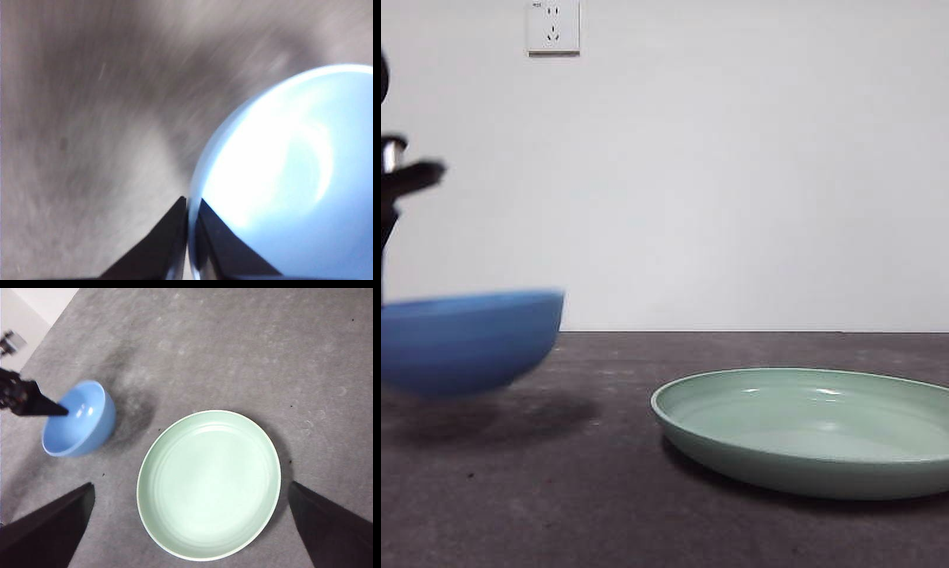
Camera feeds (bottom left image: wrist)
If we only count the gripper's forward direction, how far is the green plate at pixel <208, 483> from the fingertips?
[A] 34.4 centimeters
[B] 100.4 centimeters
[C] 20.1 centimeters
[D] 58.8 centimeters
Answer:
C
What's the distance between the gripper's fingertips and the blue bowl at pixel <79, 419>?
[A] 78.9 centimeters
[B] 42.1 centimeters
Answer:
B
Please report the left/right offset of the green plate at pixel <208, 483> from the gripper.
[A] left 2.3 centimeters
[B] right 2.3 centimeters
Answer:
B
